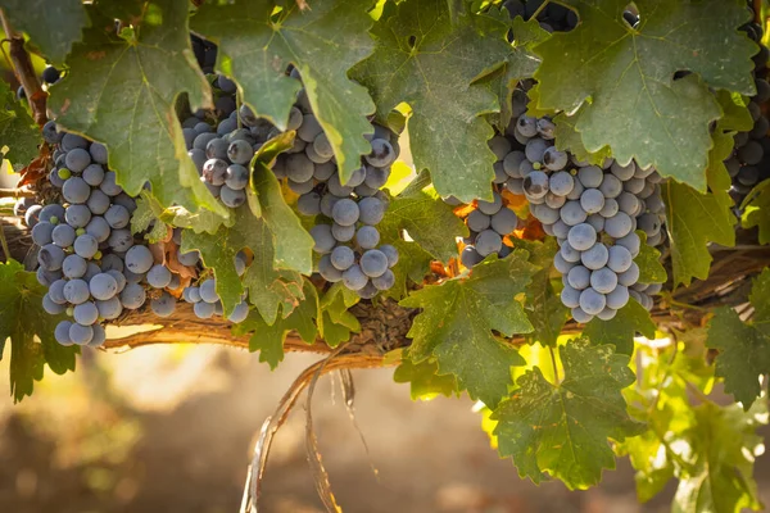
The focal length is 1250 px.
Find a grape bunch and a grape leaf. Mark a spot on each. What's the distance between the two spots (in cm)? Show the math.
Grape bunch: at (91, 245), depth ~ 74.8 cm
Grape leaf: at (701, 216), depth ~ 82.9 cm
Gap in the image plane ~ 38.5 cm
Depth gap = 82.9 - 74.8 = 8.1 cm
Distance = sqrt(gap in the image plane**2 + depth gap**2) = sqrt(38.5**2 + 8.1**2) = 39.3 cm
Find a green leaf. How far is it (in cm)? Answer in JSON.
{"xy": [474, 325], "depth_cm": 80.2}
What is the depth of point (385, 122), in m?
0.727
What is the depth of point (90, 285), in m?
0.749
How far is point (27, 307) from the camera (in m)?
0.813
